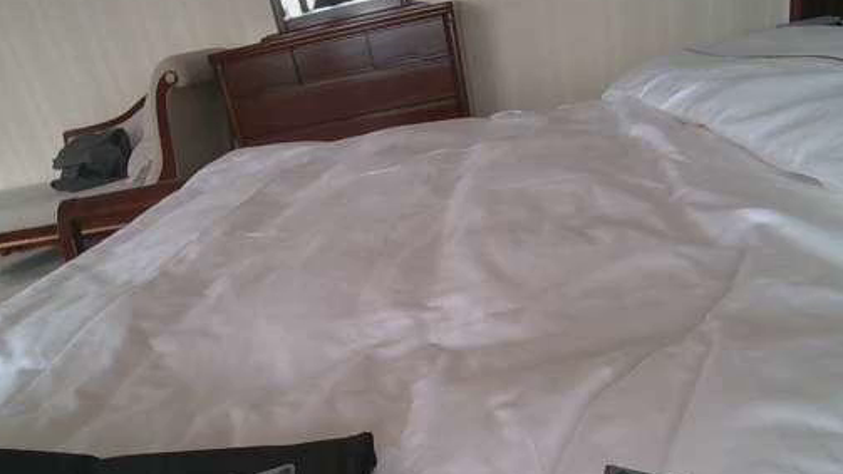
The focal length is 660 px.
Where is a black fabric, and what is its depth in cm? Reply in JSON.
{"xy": [94, 159], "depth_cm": 327.3}
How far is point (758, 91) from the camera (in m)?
0.930
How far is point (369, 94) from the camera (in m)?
3.052
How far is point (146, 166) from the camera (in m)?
3.152
